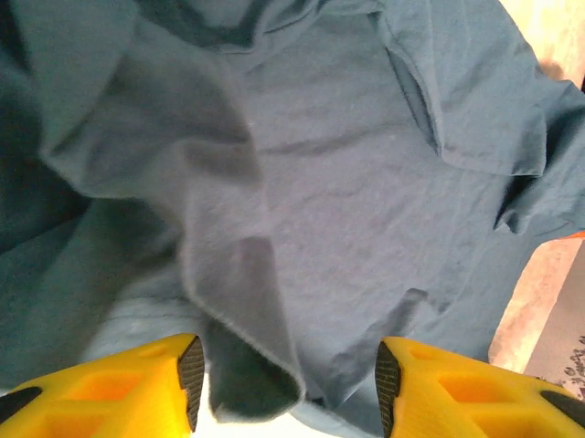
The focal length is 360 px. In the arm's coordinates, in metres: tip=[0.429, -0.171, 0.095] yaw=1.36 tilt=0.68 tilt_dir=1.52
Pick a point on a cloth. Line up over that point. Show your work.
Cloth: at (295, 182)
Where the gripper would land: (274, 340)
Error right in the picture ≈ 0.062 m
Error up in the picture ≈ 0.021 m
Picture right, in the arm's axes = (cos(yaw), sin(yaw)) = (cos(1.36), sin(1.36)) = (0.209, 0.978)
Picture up, in the arm's axes = (-sin(yaw), cos(yaw)) = (-0.978, 0.209)
Move = error right × picture right + error up × picture up = 0.062 × (0.209, 0.978) + 0.021 × (-0.978, 0.209) = (-0.008, 0.065) m
New position = tip + move = (0.429, -0.171) + (-0.008, 0.065) = (0.421, -0.106) m
Distance to move = √((-0.008)² + 0.065²) = 0.065 m
Lined up already (within 0.02 m)? 0.065 ≥ 0.02, so no
